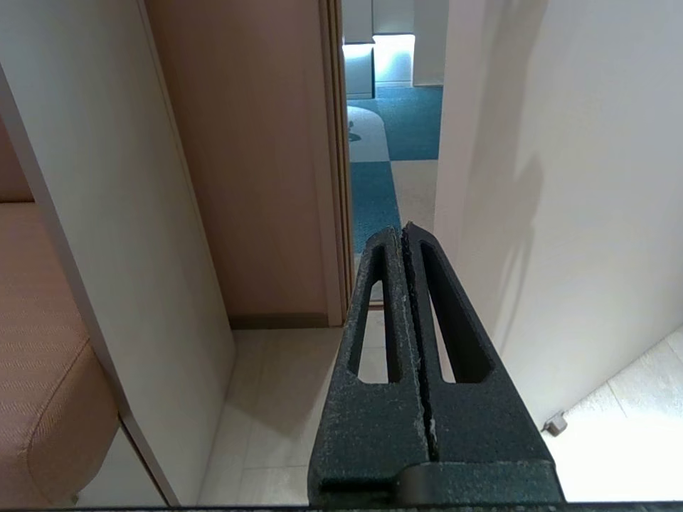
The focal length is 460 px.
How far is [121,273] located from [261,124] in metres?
0.412

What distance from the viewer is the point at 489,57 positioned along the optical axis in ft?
1.333

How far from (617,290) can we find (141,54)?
0.900m

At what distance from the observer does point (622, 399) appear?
97.0 centimetres

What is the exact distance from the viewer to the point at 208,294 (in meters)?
1.005

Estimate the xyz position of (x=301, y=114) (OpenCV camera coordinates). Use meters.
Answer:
(-0.078, -0.276, 0.914)

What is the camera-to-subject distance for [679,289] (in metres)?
0.968

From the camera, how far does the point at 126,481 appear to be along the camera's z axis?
30.78 inches

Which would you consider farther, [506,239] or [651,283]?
[651,283]

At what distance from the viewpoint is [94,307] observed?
603mm

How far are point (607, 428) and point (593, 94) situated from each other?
2.414ft

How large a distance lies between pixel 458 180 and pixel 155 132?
22.05 inches

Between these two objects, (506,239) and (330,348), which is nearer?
(506,239)

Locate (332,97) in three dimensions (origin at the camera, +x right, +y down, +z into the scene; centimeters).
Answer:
(-1.6, -30.0, 88.7)

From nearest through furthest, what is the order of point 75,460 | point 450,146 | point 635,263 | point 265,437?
1. point 450,146
2. point 75,460
3. point 635,263
4. point 265,437

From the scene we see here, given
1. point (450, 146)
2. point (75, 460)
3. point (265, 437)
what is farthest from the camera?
point (265, 437)

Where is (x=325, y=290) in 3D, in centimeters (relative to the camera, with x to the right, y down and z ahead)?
(-3.9, 8.8, 117.4)

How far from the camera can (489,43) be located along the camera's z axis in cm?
40.0

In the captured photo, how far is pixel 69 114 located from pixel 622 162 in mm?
706

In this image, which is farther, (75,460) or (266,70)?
(266,70)

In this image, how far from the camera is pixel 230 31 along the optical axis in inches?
32.74

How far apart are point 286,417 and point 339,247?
1.314 feet

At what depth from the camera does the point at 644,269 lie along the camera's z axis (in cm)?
81.3
